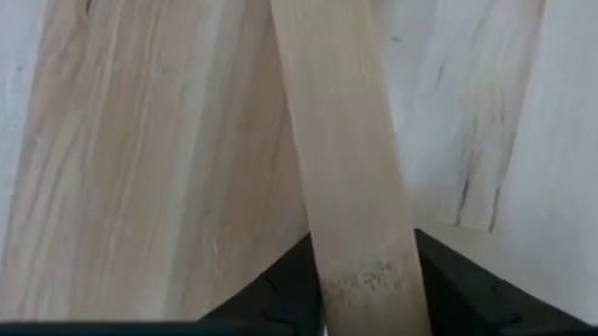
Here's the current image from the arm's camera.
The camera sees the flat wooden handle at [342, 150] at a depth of 3 inches.
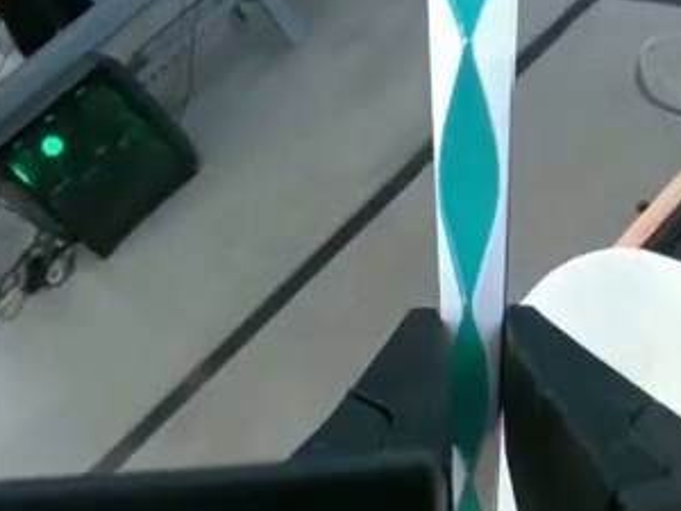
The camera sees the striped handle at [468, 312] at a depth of 4 inches.
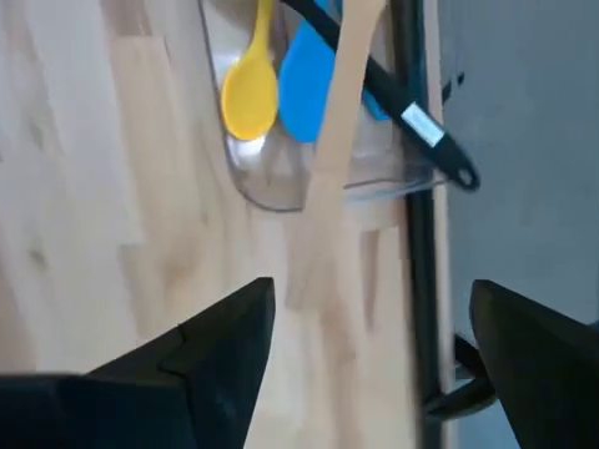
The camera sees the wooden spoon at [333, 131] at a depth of 10 inches.
